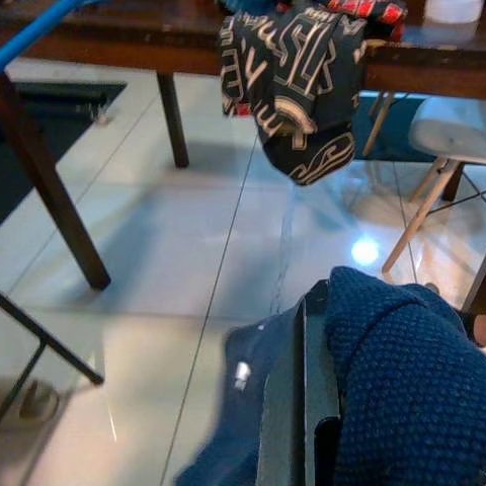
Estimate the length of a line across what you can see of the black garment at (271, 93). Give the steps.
Physical span ≈ 20.2 cm
Opposite edges: (223, 92), (357, 97)
Span in pixels = sqrt((357 - 223)^2 + (97 - 92)^2) = 134 px
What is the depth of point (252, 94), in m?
0.590
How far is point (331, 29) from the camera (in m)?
0.535
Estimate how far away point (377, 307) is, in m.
0.078
